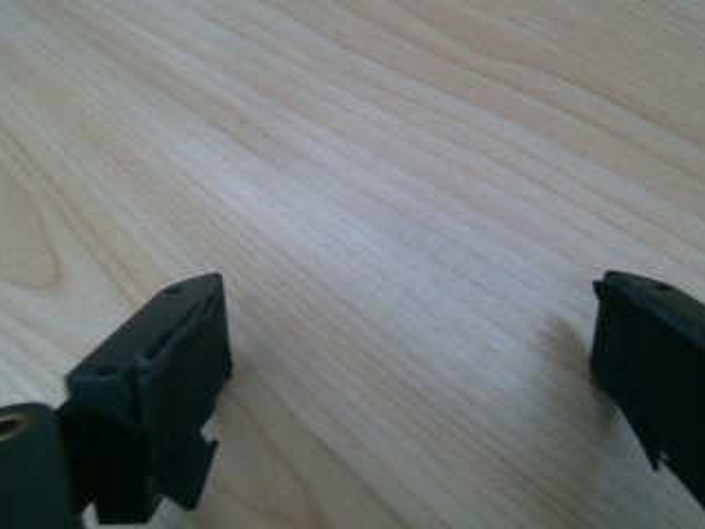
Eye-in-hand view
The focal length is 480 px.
the point at (150, 285) camera depth: 11.5 cm
straight-line distance the point at (487, 402) to the point at (461, 100): 8.3 cm
farther one between the point at (584, 336) and the point at (113, 122): the point at (113, 122)
distance from camera to the point at (461, 100): 13.4 cm
the point at (591, 349) distance from viewpoint: 10.0 cm
the point at (695, 402) or the point at (487, 402) nearer camera: the point at (695, 402)
distance between the point at (695, 402) and the point at (591, 349): 3.5 cm
real distance the point at (150, 285) to the point at (584, 336): 10.2 cm
